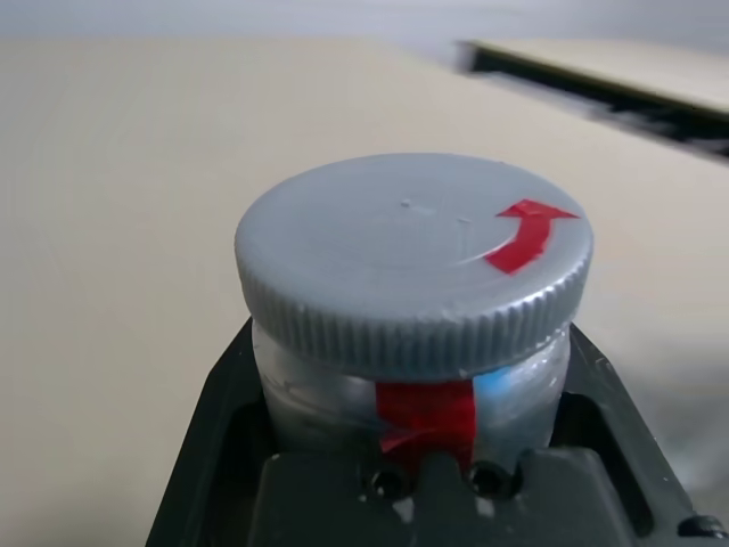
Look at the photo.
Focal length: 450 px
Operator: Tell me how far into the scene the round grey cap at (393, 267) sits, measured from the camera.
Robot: Estimated at 2.6 inches.
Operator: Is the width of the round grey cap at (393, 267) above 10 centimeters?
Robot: No.
